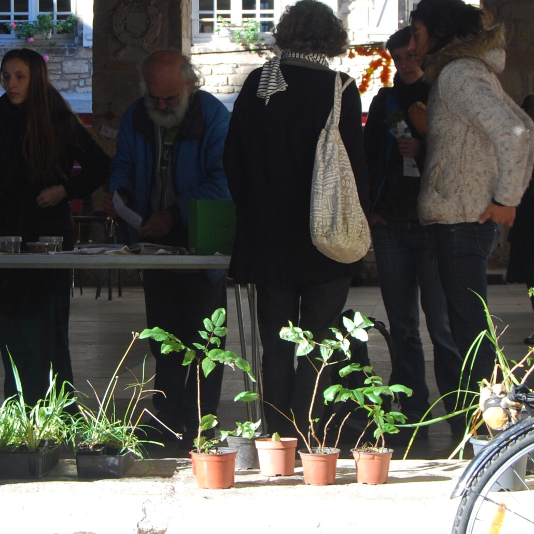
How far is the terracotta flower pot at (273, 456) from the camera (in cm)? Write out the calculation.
Endpoints: (255, 446), (297, 446)
True size: about 11.9 cm
Size in the image = 297 - 255 = 42 px
Focal length: about 1160 px
Distance from the camera = focal length * true size / size in the image = 1160 * 11.9 / 42 = 328.7 cm
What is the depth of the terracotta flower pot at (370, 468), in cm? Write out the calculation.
Endpoints: (352, 453), (392, 453)
True size: about 11.3 cm
Size in the image = 392 - 352 = 40 px
Distance from the camera = focal length * true size / size in the image = 1160 * 11.3 / 40 = 327.7 cm
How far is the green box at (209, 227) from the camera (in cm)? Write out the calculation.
Endpoints: (212, 199), (212, 254)
True size: about 18.5 cm
Size in the image = 254 - 199 = 55 px
Distance from the camera = focal length * true size / size in the image = 1160 * 18.5 / 55 = 390.2 cm
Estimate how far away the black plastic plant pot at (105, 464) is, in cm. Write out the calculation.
Endpoints: (75, 461), (134, 461)
True size: about 17.0 cm
Size in the image = 134 - 75 = 59 px
Distance from the camera = focal length * true size / size in the image = 1160 * 17.0 / 59 = 334.2 cm
